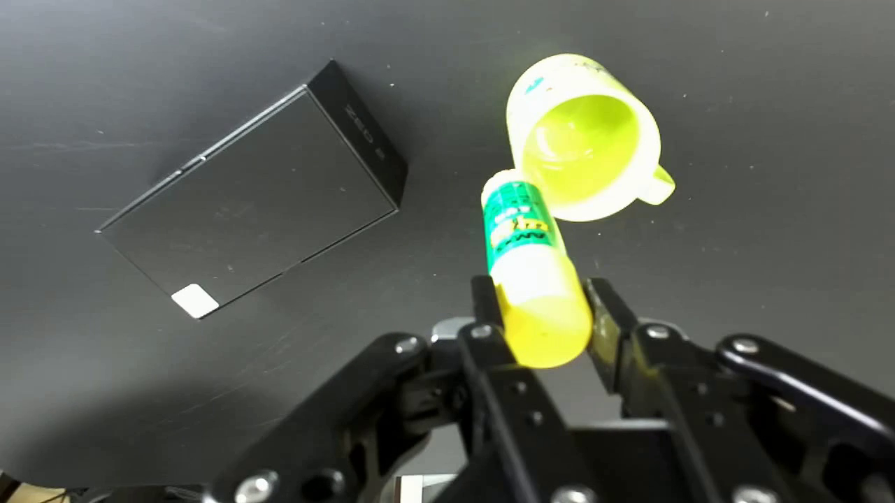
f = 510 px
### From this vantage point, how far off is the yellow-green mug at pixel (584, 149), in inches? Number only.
15.4

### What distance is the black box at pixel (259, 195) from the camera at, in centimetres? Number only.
35.5

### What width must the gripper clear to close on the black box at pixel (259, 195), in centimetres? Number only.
10.1

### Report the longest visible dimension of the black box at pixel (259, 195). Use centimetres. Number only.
20.9

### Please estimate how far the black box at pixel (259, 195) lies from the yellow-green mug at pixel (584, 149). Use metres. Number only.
0.240

